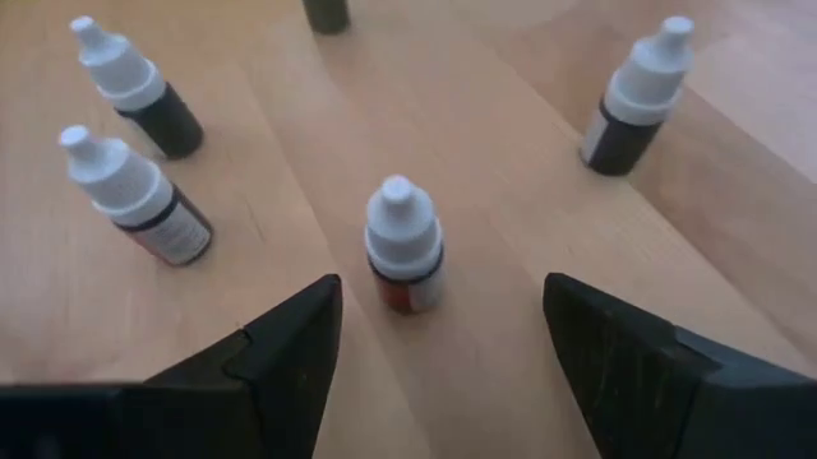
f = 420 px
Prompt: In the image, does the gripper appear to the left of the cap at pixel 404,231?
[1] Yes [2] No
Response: [2]

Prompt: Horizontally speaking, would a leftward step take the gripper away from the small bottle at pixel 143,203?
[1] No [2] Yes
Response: [1]

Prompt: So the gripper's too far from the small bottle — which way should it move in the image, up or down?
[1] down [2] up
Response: [2]

